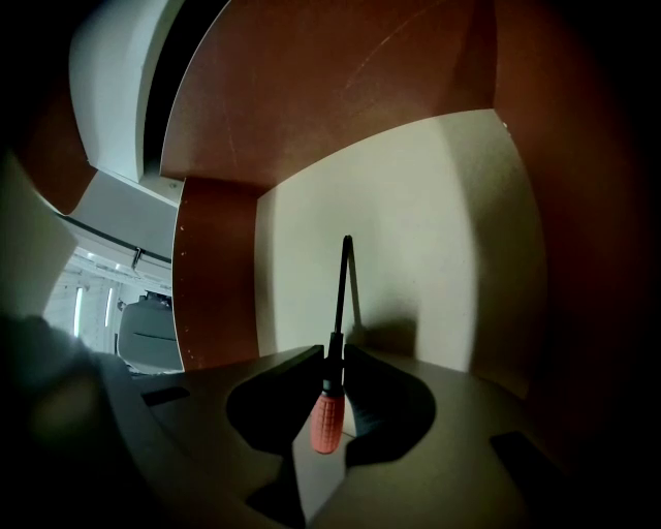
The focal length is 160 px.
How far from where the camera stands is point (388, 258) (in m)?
0.100

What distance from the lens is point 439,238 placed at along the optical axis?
0.082 m

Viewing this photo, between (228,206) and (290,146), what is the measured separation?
11.2cm

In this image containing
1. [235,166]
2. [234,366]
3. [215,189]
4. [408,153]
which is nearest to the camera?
[234,366]

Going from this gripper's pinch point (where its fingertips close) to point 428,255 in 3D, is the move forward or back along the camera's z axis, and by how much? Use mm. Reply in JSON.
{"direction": "back", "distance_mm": 21}

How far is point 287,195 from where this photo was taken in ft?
0.526

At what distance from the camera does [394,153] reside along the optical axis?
0.314 feet

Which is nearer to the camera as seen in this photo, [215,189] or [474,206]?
[474,206]

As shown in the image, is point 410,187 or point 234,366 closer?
point 234,366

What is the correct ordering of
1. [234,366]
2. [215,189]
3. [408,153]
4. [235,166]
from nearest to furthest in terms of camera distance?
[234,366]
[408,153]
[235,166]
[215,189]

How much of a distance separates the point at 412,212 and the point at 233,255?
0.194m

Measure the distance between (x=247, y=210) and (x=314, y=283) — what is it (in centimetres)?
14.5

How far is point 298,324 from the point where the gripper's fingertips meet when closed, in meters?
0.046

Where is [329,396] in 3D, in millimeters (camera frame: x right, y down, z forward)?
(-3, 94, 96)

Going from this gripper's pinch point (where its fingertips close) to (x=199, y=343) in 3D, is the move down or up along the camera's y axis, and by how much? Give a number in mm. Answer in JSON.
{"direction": "down", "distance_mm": 31}

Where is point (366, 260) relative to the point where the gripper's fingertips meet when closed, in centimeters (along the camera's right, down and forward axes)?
(3.0, -5.8, 0.2)

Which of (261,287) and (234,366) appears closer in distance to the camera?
(234,366)

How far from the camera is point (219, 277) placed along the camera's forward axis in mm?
157

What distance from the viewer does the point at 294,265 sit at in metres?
0.149

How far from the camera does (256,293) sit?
0.619 ft

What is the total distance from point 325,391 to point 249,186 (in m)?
0.225

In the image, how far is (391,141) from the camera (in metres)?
0.096

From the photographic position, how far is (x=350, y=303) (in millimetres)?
113

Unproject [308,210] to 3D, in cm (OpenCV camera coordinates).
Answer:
(-2.5, -5.5, 14.2)

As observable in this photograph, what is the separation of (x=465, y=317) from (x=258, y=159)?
0.205 m

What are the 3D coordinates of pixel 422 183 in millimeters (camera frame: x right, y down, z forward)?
(58, -55, 86)

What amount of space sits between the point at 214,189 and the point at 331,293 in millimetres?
183
